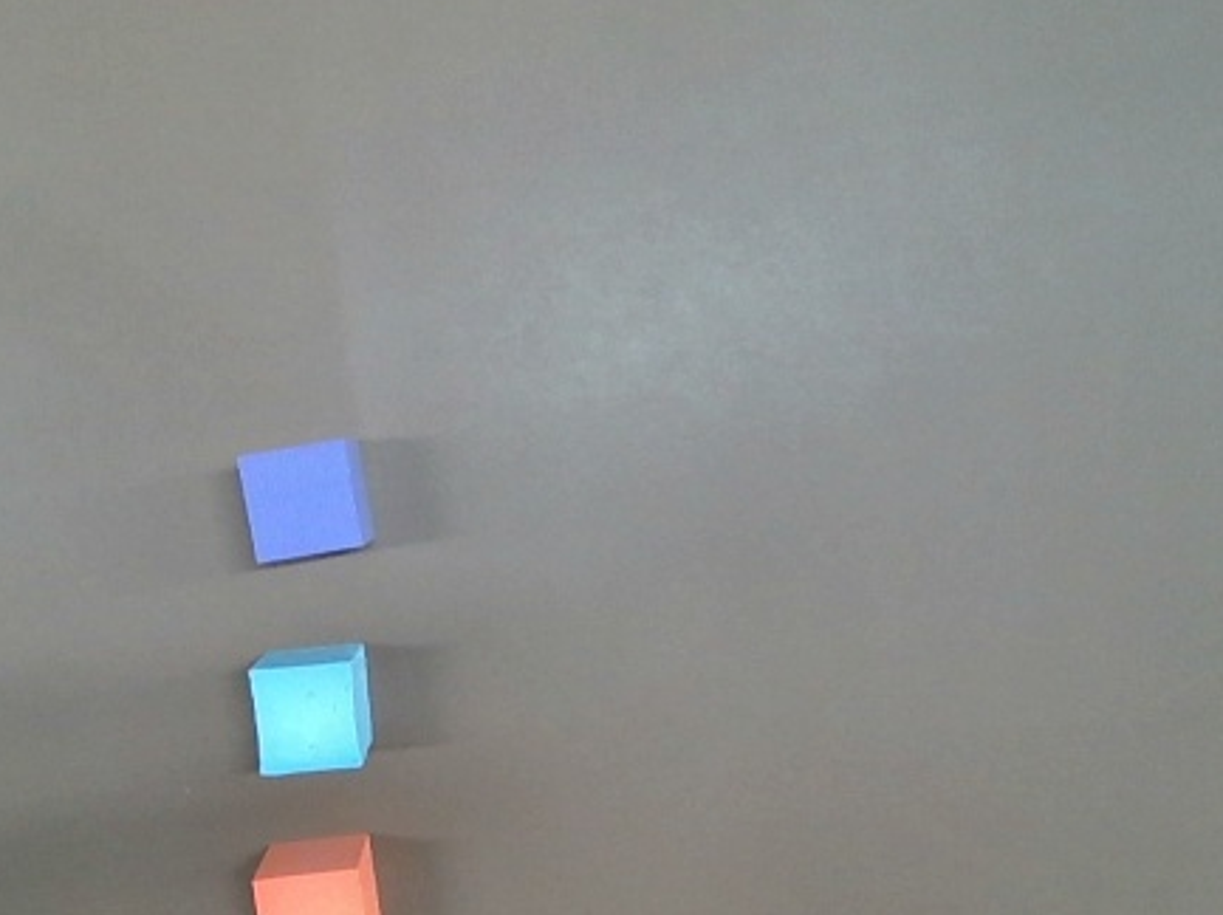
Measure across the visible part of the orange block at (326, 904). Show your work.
Real size: about 6.8 cm
Edges: (259, 913), (377, 898)
Size in pixels = sqrt((377 - 259)^2 + (913 - 898)^2) = 119 px
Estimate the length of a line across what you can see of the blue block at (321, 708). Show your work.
Real size: about 6.2 cm
Edges: (256, 715), (368, 704)
Size in pixels = sqrt((368 - 256)^2 + (715 - 704)^2) = 113 px
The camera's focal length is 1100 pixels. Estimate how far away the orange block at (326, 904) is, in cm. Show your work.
Depth = focal length * real size / size in pixels = 1100 * 6.8 / 119 = 62.9 cm
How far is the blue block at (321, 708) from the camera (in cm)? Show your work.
Depth = focal length * real size / size in pixels = 1100 * 6.2 / 113 = 60.4 cm
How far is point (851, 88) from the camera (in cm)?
62.4
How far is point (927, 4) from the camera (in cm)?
61.8
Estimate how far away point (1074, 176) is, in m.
0.628
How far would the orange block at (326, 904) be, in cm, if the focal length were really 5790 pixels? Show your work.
Depth = focal length * real size / size in pixels = 5790 * 6.8 / 119 = 330.9 cm
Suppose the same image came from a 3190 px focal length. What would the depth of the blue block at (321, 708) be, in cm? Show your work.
Depth = focal length * real size / size in pixels = 3190 * 6.2 / 113 = 175.0 cm
